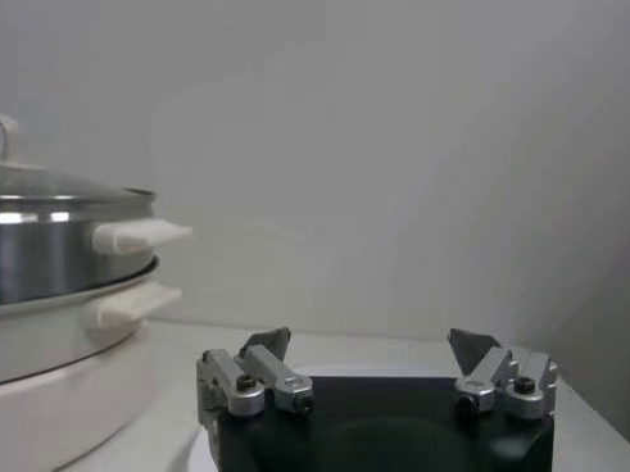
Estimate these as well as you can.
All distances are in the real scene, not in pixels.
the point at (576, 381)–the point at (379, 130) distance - 508 millimeters
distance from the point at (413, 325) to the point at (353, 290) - 110 millimeters
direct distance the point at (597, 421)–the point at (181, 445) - 428 millimeters
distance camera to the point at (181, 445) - 385 millimeters
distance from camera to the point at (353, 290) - 660 millimeters
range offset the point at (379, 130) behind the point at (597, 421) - 189 millimeters
